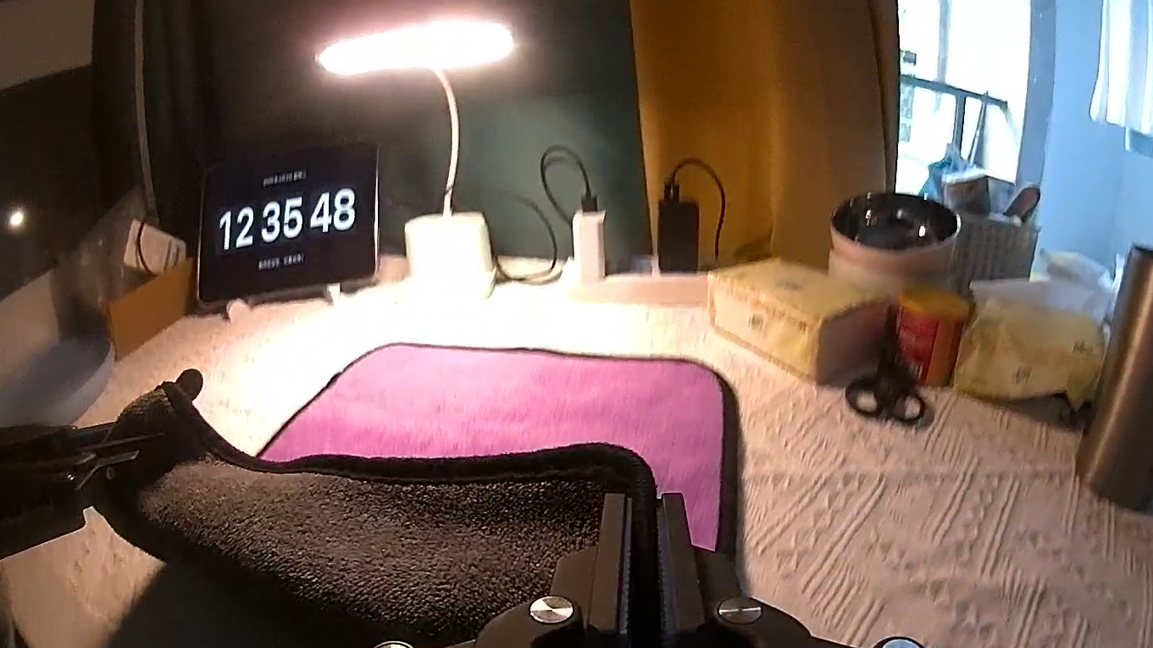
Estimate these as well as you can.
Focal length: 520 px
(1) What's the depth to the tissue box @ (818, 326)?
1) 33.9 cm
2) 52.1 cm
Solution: 1)
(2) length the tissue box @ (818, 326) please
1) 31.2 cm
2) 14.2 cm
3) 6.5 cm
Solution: 2)
